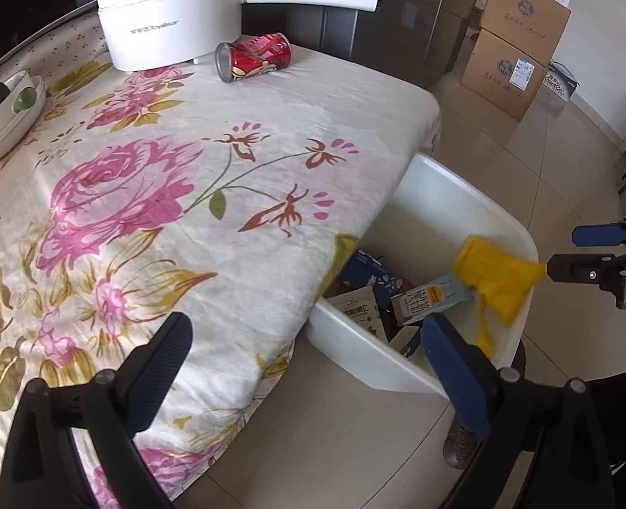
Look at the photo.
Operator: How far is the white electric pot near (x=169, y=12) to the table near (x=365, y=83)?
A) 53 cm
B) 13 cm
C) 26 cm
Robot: C
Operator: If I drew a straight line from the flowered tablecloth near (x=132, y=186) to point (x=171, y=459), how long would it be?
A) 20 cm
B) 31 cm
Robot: A
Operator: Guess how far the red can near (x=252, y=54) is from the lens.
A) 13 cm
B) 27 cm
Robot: B
